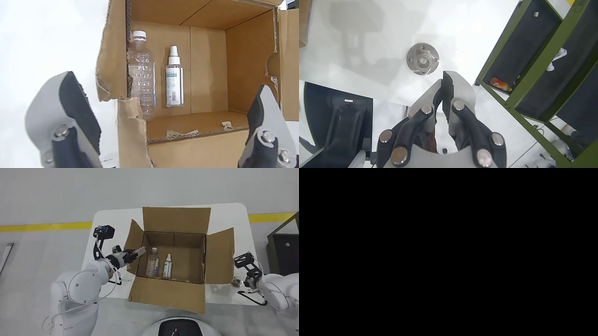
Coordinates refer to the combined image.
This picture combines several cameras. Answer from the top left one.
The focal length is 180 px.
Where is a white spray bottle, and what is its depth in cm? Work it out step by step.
Location: (174, 78)
Opposite edges: (173, 45), (175, 106)
Apparent span = √((175 - 173)² + (106 - 45)²) = 61 px
True span ≈ 13.9 cm
Depth = focal length · true span / apparent span = 180 · 13.9 / 61 = 41.0 cm
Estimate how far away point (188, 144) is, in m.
0.264
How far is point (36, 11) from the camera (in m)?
0.337
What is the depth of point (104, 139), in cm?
37.7
